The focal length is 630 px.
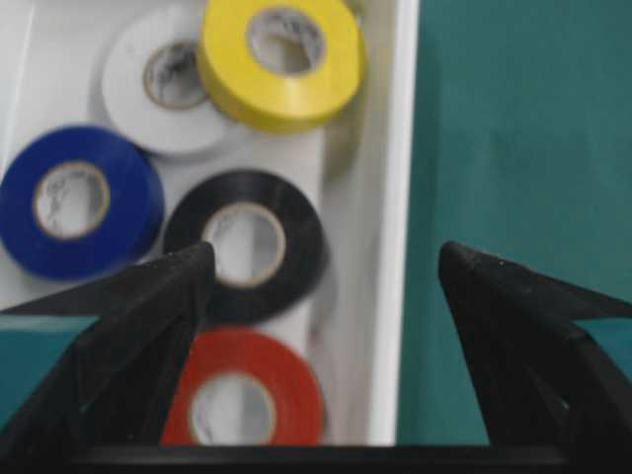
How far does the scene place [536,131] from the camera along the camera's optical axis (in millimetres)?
291

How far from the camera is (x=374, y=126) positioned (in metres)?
0.276

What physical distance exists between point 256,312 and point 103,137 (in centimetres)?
10.9

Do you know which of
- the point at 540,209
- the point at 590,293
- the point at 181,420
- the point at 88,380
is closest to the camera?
the point at 88,380

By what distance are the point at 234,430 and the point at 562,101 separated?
212mm

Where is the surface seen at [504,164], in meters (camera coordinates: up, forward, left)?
(0.032, 0.289, -0.091)

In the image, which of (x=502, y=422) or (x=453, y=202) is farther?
(x=453, y=202)

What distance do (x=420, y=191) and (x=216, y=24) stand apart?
11.7 cm

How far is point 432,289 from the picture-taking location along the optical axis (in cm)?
28.1

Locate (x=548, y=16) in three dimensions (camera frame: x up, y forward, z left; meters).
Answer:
(0.104, 0.302, -0.117)

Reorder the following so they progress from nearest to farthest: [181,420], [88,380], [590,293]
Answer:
[88,380]
[590,293]
[181,420]

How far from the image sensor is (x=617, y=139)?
0.938 feet

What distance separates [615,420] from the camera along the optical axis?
8.8cm

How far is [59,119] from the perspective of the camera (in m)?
0.316

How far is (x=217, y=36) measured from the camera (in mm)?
267

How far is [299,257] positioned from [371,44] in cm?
10.6

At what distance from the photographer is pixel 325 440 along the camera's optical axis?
0.889ft

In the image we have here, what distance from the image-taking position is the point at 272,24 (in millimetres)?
286

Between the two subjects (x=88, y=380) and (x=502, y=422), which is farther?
(x=502, y=422)

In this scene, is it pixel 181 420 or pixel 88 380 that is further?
pixel 181 420

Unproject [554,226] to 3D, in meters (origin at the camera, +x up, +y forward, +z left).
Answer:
(0.003, 0.281, -0.111)

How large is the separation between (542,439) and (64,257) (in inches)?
8.77

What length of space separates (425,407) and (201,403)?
0.096 m
